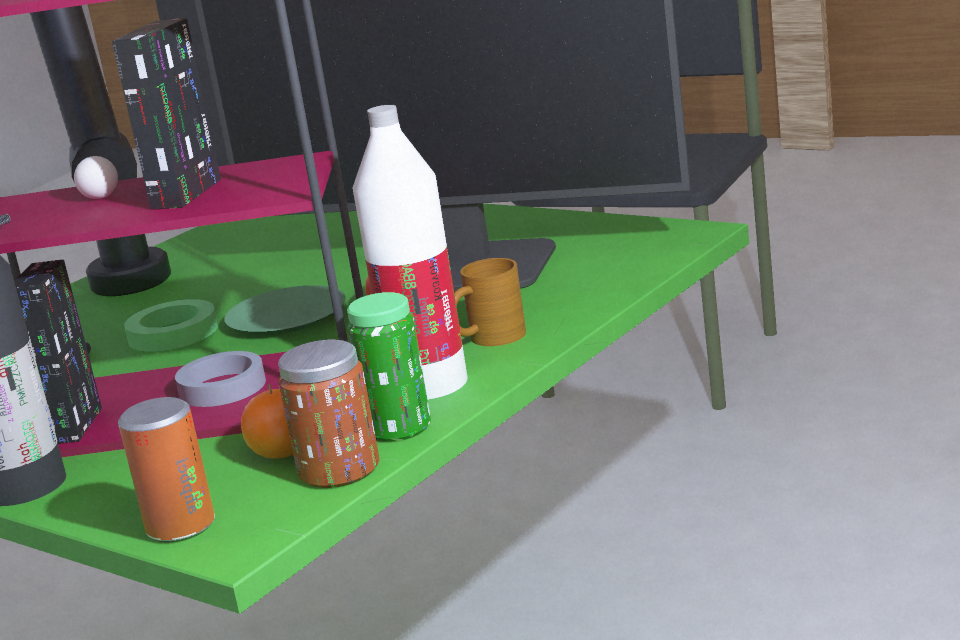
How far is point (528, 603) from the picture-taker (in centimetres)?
247.6

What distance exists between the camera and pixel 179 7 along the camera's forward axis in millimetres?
4737

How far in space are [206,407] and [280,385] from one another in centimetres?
25.3

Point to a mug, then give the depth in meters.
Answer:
(492, 302), 1.719 meters

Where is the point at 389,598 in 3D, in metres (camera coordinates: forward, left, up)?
(2.553, 0.153, -0.471)

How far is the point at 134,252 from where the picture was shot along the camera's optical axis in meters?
2.114

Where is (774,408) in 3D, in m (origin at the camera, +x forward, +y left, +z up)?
(3.018, -0.589, -0.177)

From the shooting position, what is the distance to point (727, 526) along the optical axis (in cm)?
261.5

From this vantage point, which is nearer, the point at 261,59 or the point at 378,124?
the point at 378,124

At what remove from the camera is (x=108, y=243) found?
2102mm

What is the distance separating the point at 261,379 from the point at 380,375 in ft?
0.786

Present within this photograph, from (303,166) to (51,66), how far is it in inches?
21.75

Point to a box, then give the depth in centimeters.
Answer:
[167,112], 153.8 centimeters

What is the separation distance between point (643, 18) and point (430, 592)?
1142mm

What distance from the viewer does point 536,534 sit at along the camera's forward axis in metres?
2.684

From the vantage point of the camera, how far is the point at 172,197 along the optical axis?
1561 mm

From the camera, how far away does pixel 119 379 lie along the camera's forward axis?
70.15 inches

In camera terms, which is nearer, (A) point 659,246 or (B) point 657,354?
(A) point 659,246

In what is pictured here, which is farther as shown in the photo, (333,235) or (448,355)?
(333,235)
